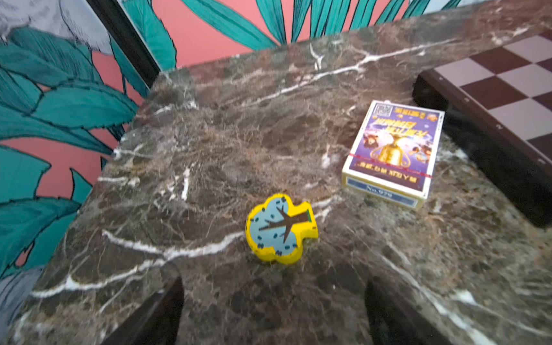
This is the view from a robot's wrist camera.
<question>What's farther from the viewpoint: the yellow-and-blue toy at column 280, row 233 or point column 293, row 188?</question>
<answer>point column 293, row 188</answer>
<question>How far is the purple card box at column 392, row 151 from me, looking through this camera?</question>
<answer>179 millimeters</answer>
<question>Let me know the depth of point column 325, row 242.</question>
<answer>169 millimeters</answer>
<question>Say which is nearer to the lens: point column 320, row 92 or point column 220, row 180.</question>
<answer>point column 220, row 180</answer>
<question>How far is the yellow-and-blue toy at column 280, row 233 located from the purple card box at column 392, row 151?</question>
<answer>110 millimeters</answer>
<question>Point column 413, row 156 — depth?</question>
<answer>172 millimeters</answer>
